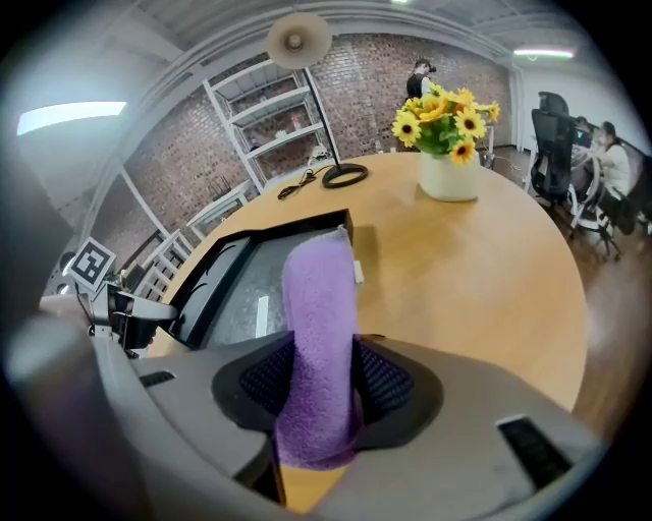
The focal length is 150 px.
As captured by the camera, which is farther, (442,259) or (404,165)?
(404,165)

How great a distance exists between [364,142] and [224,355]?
8.814 feet

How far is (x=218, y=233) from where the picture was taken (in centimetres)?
48.8

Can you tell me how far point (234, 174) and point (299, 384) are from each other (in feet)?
8.676

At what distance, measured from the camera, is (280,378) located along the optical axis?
71mm

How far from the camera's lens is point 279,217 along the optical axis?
370 mm

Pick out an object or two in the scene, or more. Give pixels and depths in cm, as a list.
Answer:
- purple cloth (319, 296): 9.2 cm

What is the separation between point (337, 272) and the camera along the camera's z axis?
97mm

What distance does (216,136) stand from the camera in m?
1.531

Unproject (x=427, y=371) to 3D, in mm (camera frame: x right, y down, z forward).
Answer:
(38, 44, 45)

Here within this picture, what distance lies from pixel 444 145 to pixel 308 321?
0.899ft

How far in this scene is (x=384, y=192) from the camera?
0.291 metres

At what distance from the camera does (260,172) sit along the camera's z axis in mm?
1904

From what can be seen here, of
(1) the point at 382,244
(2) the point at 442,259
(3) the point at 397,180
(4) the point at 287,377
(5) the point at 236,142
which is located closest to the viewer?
(4) the point at 287,377

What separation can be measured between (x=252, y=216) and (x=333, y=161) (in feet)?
4.833

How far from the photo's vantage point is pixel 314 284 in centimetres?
9.4

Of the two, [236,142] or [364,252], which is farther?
[236,142]

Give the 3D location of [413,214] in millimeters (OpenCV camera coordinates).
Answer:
(131, -66, 214)
